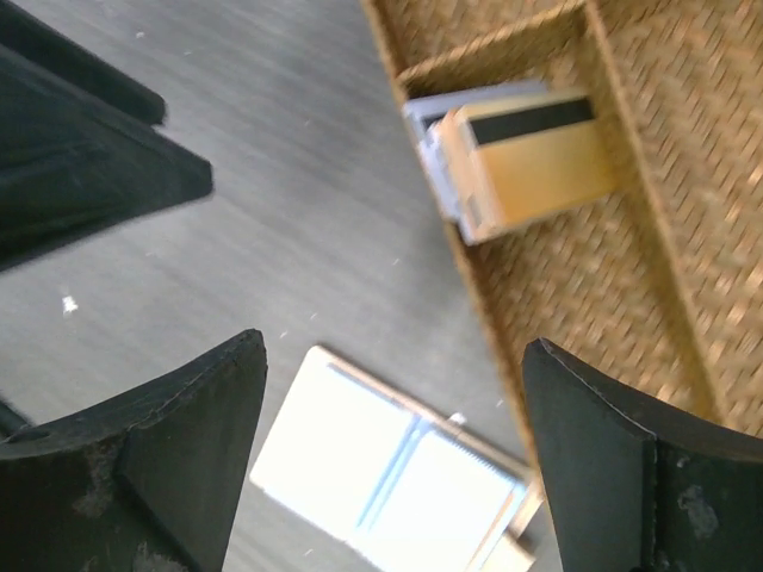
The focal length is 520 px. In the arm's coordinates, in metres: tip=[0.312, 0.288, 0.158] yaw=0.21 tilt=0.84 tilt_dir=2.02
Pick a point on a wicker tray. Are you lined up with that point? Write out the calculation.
Wicker tray: at (714, 283)
Spot straight below the gripper: (463, 301)
Error right in the image ≈ 0.127 m
Error up in the image ≈ 0.014 m
Image right, in the arm's axes = (cos(yaw), sin(yaw)) = (cos(0.21), sin(0.21)) = (0.978, 0.208)
Image up, in the arm's axes = (-sin(yaw), cos(yaw)) = (-0.208, 0.978)
Move = error right × image right + error up × image up = 0.127 × (0.978, 0.208) + 0.014 × (-0.208, 0.978) = (0.121, 0.040) m
Target = tip + move = (0.312, 0.288) + (0.121, 0.040) = (0.433, 0.328) m
Length of the move = √(0.121² + 0.040²) = 0.127 m
Lined up (within 0.02 m)? 0.127 ≥ 0.02, so no
